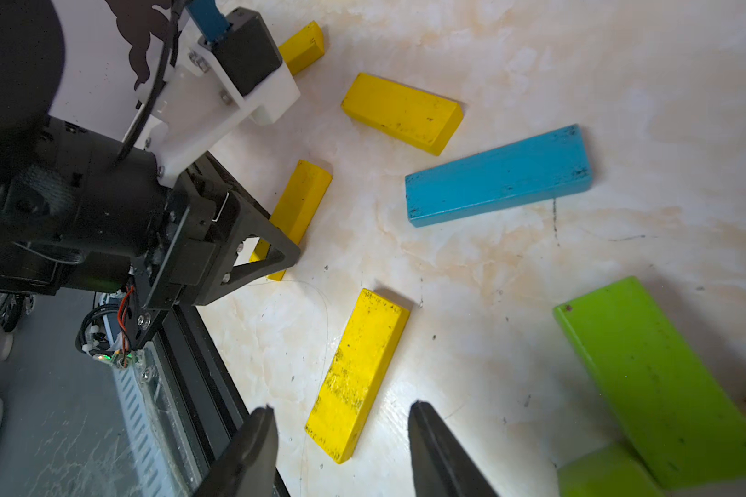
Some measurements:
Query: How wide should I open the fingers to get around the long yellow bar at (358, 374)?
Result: It's about 32 mm across.
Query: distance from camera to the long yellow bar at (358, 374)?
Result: Estimated at 183 mm.
